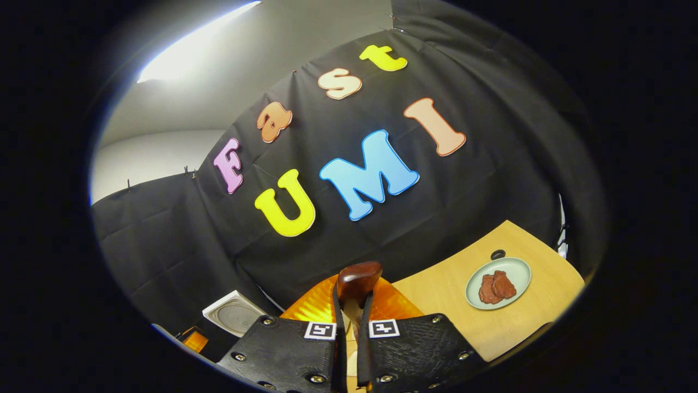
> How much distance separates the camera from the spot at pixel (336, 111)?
~731mm
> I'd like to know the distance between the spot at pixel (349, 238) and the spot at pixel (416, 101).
~768mm
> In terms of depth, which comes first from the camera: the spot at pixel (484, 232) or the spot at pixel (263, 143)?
the spot at pixel (484, 232)
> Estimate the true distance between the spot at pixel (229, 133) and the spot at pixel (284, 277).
~1067mm
